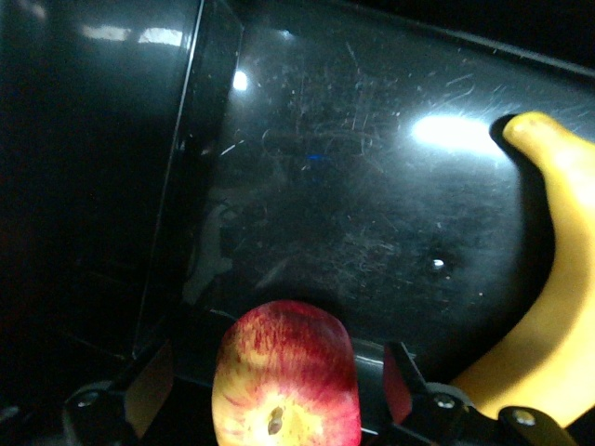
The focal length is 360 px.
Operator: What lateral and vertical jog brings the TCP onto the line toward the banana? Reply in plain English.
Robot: The move is 11.9 cm right and 0.1 cm down.
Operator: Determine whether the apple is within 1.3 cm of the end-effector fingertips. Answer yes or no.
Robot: no
